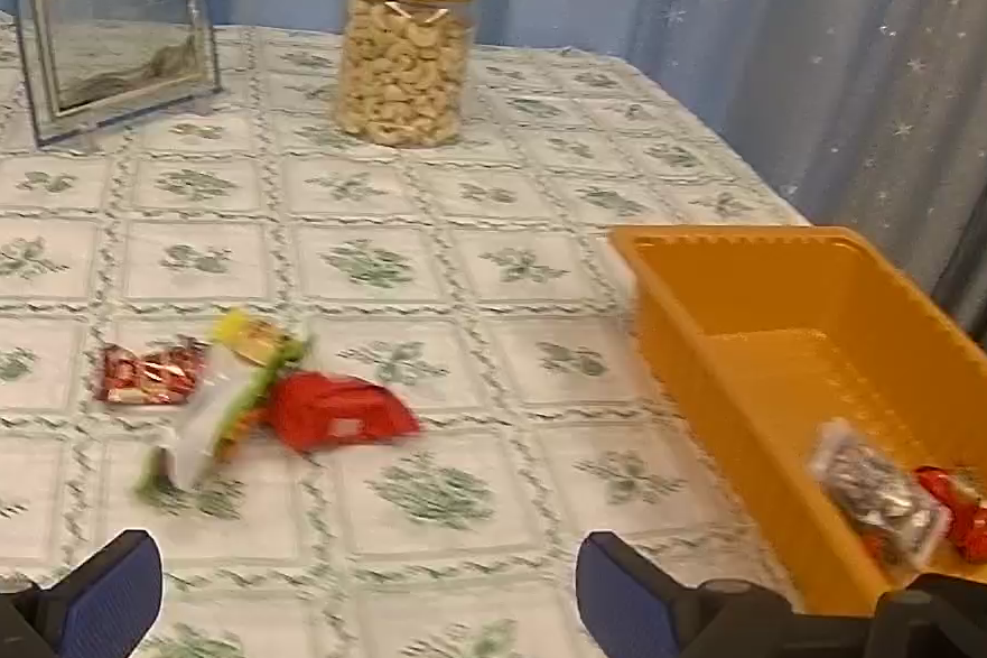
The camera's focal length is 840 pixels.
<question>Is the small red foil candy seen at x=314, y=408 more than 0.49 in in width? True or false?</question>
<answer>true</answer>
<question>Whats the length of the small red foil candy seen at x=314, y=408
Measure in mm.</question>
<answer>57</answer>
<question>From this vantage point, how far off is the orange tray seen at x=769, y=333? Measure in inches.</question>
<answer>19.2</answer>
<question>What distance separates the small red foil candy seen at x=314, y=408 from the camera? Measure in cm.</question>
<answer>35.5</answer>
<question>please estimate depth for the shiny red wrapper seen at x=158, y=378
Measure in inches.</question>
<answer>14.7</answer>
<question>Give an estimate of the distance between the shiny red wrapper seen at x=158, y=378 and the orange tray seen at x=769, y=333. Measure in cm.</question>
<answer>36.9</answer>
